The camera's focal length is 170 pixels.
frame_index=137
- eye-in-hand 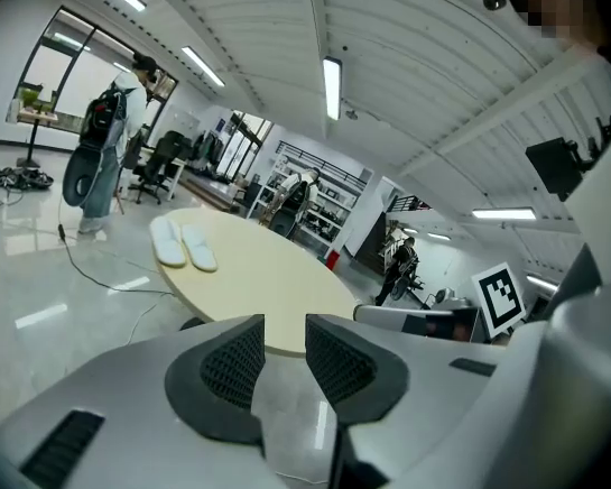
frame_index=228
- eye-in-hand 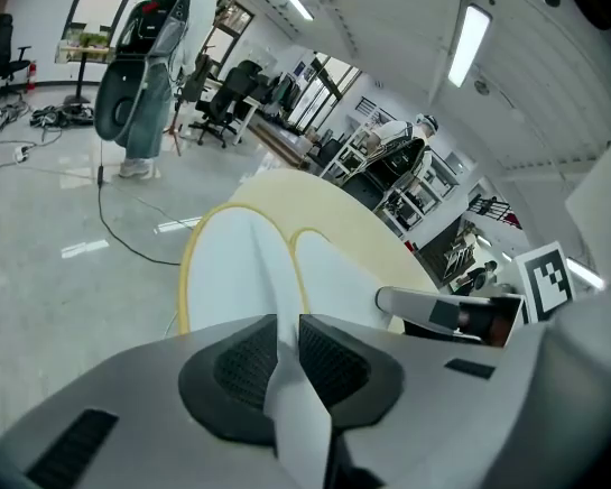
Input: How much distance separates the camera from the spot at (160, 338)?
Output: 1.7 ft
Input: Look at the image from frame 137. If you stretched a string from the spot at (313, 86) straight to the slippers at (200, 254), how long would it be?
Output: 10.5 ft
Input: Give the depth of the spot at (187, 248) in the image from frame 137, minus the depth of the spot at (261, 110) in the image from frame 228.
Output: -11.7 ft
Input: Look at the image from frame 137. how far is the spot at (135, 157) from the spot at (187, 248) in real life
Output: 6.3 ft
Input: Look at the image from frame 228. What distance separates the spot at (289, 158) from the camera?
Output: 10.9 ft
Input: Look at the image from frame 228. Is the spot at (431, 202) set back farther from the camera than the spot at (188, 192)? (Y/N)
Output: Y
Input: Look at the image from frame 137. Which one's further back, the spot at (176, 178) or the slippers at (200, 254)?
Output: the spot at (176, 178)
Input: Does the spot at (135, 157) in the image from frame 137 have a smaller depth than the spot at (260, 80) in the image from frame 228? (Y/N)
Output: Y
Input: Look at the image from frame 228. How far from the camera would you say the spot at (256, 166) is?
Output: 7.2 ft
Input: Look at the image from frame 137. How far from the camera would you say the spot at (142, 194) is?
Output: 6.4 ft
